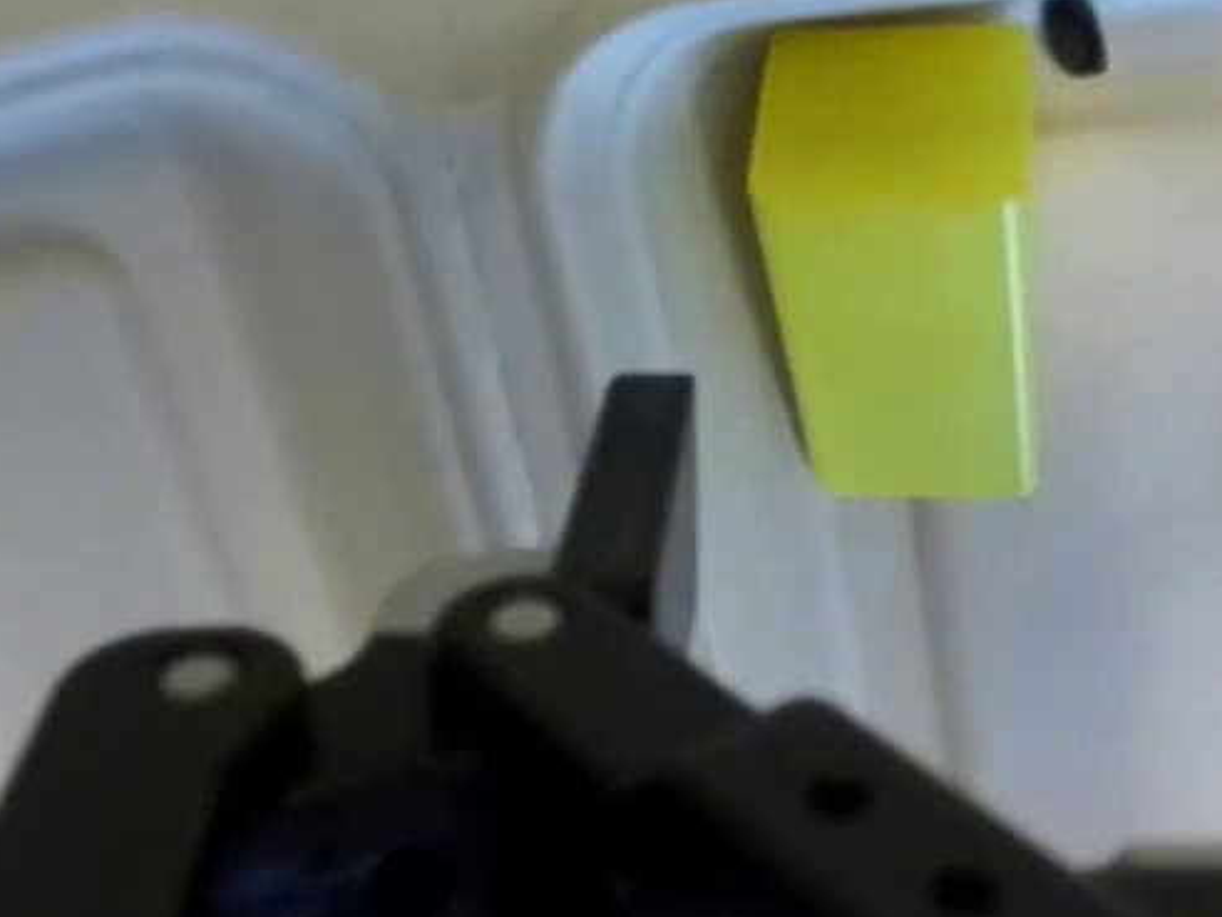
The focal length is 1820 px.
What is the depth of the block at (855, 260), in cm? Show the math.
True span ≈ 2.9 cm
Edge pixels: (761, 261), (1030, 259)
Span in the image = √((1030 - 761)² + (261 - 259)²) = 269 px
Depth = focal length × true span / span in the image = 1820 × 2.9 / 269 = 19.6 cm
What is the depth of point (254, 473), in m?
0.232
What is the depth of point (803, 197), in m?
0.193
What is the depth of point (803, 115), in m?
0.198
